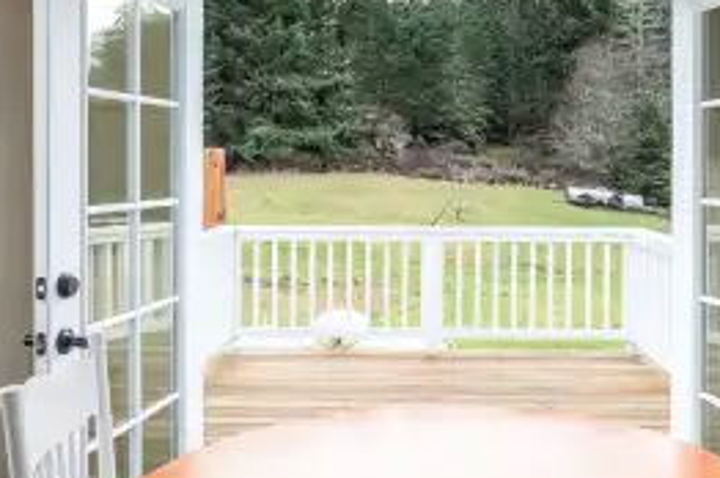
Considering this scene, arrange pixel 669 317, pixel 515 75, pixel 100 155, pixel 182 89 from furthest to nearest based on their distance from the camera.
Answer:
pixel 515 75 > pixel 669 317 > pixel 182 89 > pixel 100 155

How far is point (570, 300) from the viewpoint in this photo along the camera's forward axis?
6.24m

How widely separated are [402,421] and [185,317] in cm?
143

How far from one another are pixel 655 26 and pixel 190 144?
573 cm

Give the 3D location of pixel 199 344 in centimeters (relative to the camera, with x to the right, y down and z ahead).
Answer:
(-55, 37, 344)

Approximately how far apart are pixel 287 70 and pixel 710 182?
20.2ft

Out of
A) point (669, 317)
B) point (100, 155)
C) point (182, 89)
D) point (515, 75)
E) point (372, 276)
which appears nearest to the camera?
point (100, 155)

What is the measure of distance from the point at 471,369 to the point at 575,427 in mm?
3810

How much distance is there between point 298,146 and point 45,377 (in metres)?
7.06

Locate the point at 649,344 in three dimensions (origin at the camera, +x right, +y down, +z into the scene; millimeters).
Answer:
(1790, 652, 5717)

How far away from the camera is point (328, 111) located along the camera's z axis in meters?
8.65

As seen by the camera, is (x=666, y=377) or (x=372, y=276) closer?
(x=666, y=377)

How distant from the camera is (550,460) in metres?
1.74

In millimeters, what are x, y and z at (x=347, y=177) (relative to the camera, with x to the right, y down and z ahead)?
(-86, -542, 8407)

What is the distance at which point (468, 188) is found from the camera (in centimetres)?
817

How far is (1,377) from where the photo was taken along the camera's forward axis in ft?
10.3

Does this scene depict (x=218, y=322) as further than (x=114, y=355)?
Yes

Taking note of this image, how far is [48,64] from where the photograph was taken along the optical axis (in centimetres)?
246

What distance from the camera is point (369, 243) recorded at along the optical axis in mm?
6395

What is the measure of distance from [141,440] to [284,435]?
1.24m

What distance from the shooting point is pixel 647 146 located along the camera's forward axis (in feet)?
25.5

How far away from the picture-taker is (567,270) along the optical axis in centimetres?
621

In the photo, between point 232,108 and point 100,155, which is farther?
point 232,108
